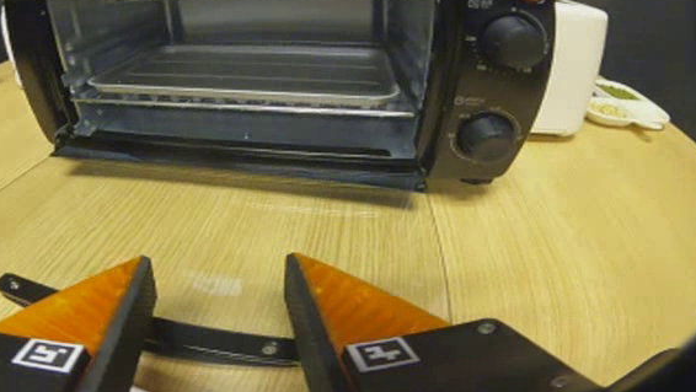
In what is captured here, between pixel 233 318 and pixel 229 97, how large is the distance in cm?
16.3

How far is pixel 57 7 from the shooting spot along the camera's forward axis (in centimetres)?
19.3

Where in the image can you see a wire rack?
(250, 80)

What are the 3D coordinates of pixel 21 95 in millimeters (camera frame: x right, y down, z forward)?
(-438, -145, 397)

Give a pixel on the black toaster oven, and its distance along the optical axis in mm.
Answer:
(496,84), 209 mm

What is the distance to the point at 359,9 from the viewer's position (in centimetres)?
36.6

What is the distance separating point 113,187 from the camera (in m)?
0.255

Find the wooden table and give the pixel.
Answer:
(594,246)

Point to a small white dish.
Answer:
[628,106]

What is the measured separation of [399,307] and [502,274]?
0.403ft

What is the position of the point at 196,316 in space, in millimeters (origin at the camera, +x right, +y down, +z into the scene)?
(-68, 70, 178)

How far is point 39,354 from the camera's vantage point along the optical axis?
0.064 m

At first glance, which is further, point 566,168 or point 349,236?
point 566,168

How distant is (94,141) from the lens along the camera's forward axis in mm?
250

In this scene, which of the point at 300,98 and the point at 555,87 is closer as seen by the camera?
the point at 300,98

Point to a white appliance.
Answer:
(576,60)

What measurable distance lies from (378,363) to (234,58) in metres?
0.320

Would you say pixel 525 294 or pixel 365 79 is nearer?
pixel 525 294

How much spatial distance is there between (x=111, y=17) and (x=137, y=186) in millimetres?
175

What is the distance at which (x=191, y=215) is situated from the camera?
24.0cm

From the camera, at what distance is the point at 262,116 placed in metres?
0.261

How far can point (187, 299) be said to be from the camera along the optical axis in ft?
0.609
